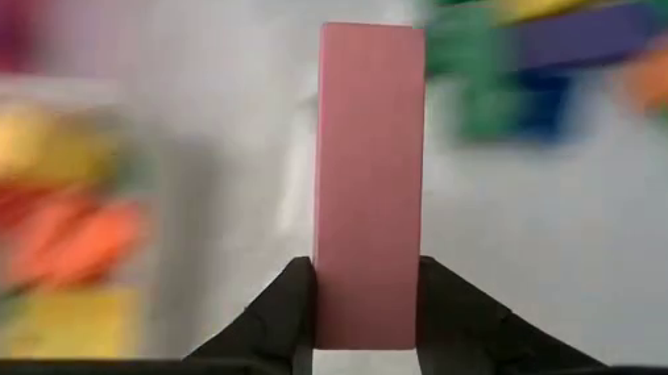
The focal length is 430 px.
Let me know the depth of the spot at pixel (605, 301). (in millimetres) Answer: 227 mm.
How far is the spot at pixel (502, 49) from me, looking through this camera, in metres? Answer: 0.226 m.
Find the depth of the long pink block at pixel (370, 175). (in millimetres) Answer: 90 mm.
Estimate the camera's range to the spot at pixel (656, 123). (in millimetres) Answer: 228 mm.
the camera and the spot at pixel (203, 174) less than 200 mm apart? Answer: Nope.
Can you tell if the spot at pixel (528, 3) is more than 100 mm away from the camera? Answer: Yep.
